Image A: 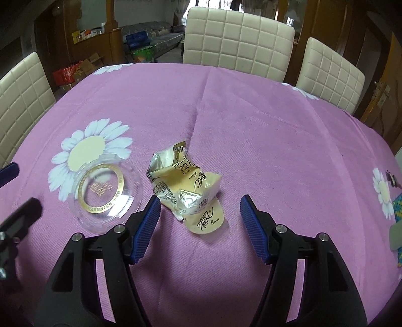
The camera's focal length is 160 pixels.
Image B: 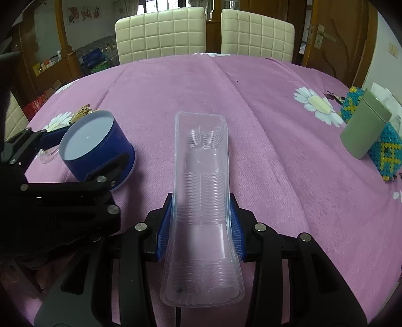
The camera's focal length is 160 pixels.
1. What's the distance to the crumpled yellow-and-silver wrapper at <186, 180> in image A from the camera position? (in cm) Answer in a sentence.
The crumpled yellow-and-silver wrapper at <186, 180> in image A sits about 12.5 cm away.
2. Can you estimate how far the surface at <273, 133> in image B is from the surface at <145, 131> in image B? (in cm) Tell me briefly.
Somewhere around 16.5 cm.
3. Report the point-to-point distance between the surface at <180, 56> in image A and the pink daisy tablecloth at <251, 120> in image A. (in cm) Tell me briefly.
~326.8 cm
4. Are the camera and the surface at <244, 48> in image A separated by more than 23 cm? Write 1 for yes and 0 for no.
1
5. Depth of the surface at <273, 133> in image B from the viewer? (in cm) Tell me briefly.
Maybe 18.6 cm.
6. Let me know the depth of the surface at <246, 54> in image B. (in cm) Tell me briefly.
Somewhere near 56.4 cm.
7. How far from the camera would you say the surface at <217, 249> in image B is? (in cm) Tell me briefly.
Estimated at 10.1 cm.
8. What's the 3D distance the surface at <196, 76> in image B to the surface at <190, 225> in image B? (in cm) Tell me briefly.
Close to 29.0 cm.
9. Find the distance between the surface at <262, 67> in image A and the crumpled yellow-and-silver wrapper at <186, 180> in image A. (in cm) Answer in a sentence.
The distance is about 53.8 cm.
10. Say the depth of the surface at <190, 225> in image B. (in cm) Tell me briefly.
Depth: 11.5 cm.
